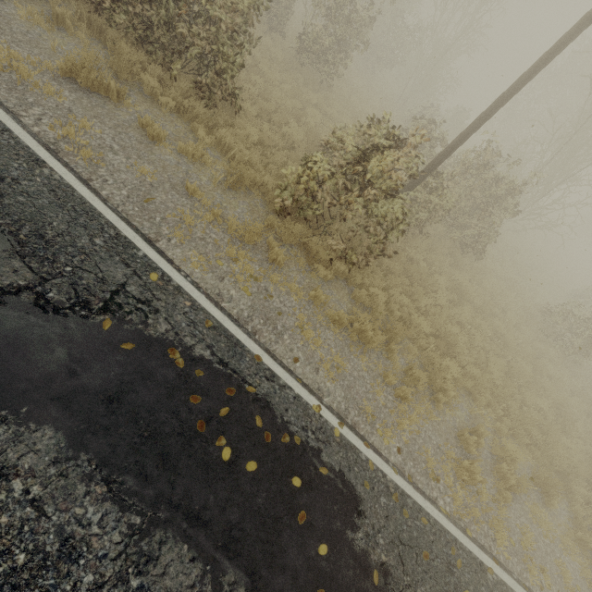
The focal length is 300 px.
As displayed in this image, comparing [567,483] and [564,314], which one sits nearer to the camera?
[567,483]

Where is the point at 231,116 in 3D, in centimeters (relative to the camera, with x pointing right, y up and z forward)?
(-189, 529, 870)

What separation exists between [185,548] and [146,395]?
1.68 meters

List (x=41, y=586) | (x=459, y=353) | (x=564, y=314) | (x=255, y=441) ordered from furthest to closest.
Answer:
(x=564, y=314)
(x=459, y=353)
(x=255, y=441)
(x=41, y=586)

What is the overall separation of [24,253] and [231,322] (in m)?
2.83

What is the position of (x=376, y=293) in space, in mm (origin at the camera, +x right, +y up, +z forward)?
(2011, 57, 7355)

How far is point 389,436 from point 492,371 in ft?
17.2

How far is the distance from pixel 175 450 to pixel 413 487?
4.24m

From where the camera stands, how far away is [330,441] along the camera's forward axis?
15.8 feet

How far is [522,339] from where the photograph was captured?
464 inches

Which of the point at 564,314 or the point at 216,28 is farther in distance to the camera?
the point at 564,314

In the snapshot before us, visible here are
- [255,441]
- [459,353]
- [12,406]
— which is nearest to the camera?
[12,406]

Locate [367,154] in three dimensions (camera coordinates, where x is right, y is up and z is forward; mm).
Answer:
(1566, 3101, 6465)

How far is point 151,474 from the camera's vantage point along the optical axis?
3287 millimetres

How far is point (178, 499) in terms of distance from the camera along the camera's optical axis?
130 inches

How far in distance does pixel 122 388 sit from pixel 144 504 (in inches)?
50.0

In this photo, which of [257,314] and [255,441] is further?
[257,314]

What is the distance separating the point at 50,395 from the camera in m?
3.17

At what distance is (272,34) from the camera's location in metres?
14.0

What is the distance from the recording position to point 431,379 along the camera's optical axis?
7184 millimetres

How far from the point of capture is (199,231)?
19.0 feet

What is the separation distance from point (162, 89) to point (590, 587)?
15236 mm

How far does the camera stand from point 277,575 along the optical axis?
3449mm
